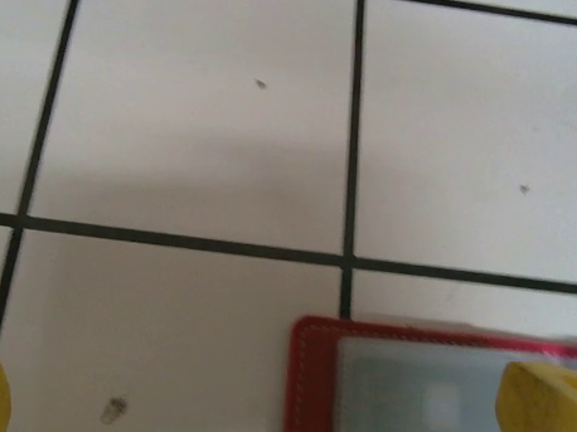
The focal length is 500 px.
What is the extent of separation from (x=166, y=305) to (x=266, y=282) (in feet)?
0.10

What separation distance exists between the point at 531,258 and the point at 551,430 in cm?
9.0

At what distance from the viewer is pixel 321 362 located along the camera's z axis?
0.15 meters

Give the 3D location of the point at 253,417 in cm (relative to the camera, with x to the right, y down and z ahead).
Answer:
(-1.0, 5.6, 14.0)

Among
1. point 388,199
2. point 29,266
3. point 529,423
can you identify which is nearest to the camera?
point 529,423

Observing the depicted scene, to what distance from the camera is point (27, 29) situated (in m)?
0.16

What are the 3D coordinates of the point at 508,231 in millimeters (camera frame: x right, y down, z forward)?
(70, 5, 166)

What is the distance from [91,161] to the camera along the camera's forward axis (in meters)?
0.15

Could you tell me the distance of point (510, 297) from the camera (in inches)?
6.33

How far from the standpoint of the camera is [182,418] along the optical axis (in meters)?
0.14

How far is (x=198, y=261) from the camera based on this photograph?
0.15m

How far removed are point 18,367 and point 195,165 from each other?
7.7cm

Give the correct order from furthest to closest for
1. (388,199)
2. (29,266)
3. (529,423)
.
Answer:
1. (388,199)
2. (29,266)
3. (529,423)

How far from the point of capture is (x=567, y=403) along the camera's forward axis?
0.08 m

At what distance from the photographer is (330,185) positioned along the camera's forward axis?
0.527 ft

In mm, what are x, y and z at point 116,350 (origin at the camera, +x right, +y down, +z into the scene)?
(-49, 38, 138)

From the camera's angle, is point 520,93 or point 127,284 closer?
point 127,284

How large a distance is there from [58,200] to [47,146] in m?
0.02

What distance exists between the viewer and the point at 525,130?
0.581 feet

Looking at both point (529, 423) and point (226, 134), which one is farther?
point (226, 134)

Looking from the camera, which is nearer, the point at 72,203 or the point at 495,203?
the point at 72,203

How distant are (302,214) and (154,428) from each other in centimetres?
7.5

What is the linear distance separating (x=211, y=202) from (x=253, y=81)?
0.04 meters
